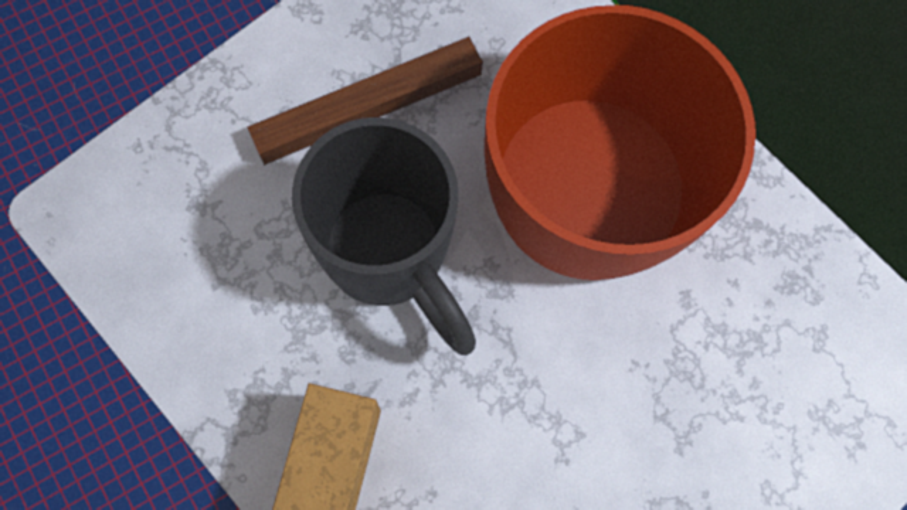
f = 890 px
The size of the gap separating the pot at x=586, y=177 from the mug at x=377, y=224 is 18 mm.
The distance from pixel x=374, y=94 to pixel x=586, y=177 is 124 mm.
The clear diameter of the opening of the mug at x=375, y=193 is 66 mm.
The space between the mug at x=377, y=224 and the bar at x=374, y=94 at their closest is 36 mm.
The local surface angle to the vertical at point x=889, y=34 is 0°.
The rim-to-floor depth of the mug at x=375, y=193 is 80 mm.
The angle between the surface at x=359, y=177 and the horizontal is 86°.
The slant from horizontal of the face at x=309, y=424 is 0°.
